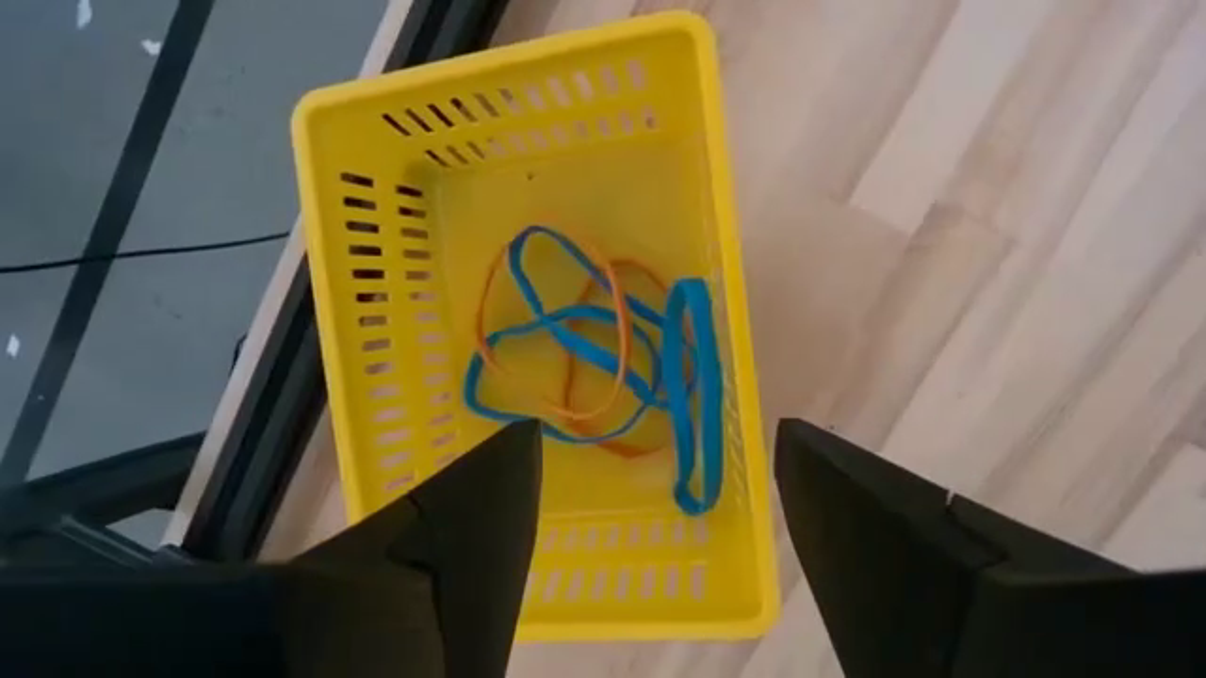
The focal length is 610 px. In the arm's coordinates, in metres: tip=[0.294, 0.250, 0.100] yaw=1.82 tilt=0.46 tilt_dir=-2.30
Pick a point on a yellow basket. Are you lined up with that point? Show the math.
Yellow basket: pixel (549, 379)
Spot straight below the gripper: (710, 414)
Offset right in the image ≈ -0.056 m
Offset up in the image ≈ 0.009 m
Image right, in the arm's axes = (cos(yaw), sin(yaw)) = (cos(1.82), sin(1.82)) = (-0.247, 0.969)
Image up, in the arm's axes = (-sin(yaw), cos(yaw)) = (-0.969, -0.247)
Move = offset right · image right + offset up · image up = -0.056 · (-0.247, 0.969) + 0.009 · (-0.969, -0.247) = (0.005, -0.056) m
Target = tip + move = (0.294, 0.250) + (0.005, -0.056) = (0.299, 0.194) m
Length of the move = √(0.005² + (-0.056)²) = 0.056 m
Lined up (within 0.02 m)? 0.056 ≥ 0.02, so no
